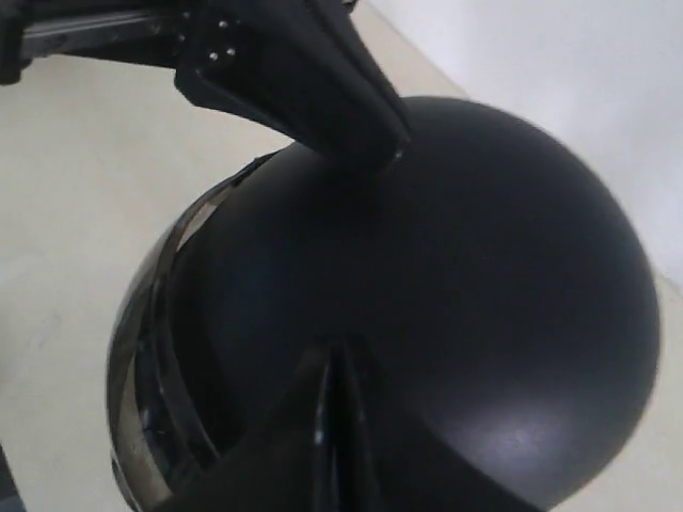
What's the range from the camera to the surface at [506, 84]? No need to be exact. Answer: 29 inches
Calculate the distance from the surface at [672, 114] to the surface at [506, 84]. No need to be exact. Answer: 9 inches
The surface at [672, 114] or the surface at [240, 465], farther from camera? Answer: the surface at [672, 114]
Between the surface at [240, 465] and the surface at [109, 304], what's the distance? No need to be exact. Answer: 22 inches
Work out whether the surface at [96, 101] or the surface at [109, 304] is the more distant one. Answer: the surface at [96, 101]
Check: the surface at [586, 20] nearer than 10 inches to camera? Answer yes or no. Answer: no
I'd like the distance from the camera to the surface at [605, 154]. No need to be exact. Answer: 25 inches
